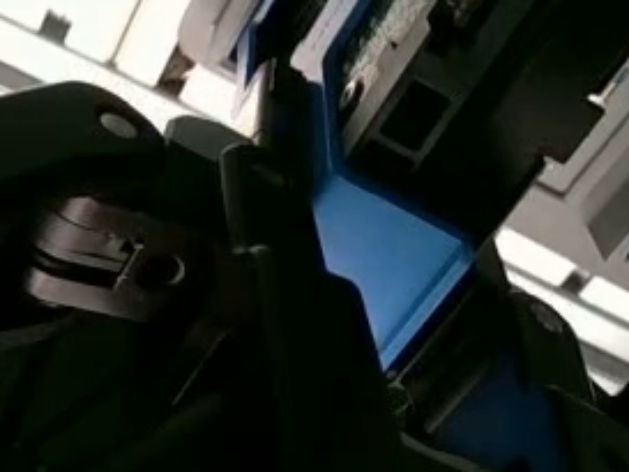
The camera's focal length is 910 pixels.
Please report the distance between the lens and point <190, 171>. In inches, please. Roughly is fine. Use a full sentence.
In camera coordinates, point <190, 171> has a depth of 5 inches.
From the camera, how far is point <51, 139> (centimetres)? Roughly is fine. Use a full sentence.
From where the picture was taken, point <51, 139> is about 10 centimetres away.
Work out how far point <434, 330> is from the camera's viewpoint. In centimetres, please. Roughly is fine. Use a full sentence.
Looking through the camera, point <434, 330> is about 13 centimetres away.
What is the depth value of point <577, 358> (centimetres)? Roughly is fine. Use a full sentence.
The distance between the lens and point <577, 358> is 12 centimetres.
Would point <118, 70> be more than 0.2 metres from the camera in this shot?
yes
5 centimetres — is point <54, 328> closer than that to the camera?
no
